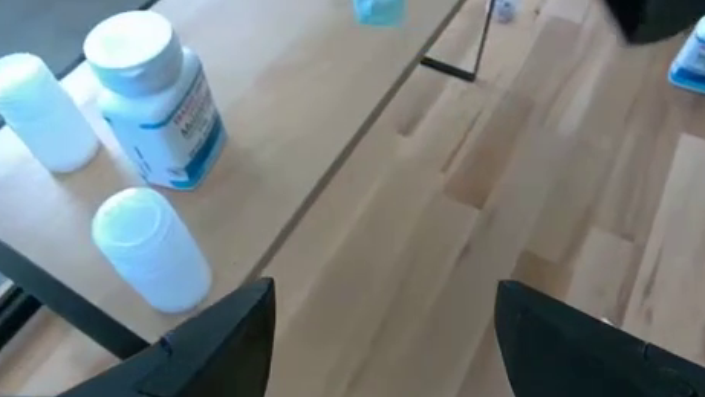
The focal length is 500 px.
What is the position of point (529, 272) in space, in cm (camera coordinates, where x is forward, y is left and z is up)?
(39.8, -14.3, -6.0)

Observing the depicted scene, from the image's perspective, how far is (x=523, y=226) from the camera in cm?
42.1

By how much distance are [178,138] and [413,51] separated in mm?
167

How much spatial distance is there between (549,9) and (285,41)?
382mm

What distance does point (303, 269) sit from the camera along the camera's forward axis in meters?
0.41

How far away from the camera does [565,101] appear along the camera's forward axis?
50.0 cm

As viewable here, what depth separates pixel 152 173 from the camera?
0.860 ft

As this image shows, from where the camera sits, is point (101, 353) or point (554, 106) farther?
point (554, 106)

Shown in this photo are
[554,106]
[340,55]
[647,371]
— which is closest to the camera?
[647,371]

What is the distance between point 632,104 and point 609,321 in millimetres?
238

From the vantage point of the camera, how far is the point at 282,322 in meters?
0.38

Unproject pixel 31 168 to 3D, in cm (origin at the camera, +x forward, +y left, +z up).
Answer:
(28.7, 18.8, 1.7)

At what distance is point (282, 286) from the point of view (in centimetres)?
40.0

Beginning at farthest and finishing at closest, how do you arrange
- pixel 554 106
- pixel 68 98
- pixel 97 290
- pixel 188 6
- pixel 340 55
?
pixel 554 106
pixel 188 6
pixel 340 55
pixel 68 98
pixel 97 290

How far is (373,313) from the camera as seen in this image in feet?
1.26

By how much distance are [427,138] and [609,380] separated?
423 millimetres

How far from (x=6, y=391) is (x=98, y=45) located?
0.963 ft

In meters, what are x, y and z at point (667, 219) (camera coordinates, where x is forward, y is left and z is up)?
(0.420, -0.269, -0.018)

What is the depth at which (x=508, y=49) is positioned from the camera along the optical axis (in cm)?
54.8

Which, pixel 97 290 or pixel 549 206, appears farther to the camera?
pixel 549 206

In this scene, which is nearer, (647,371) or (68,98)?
(647,371)

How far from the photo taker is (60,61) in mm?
1836

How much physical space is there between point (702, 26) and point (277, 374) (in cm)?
49.4
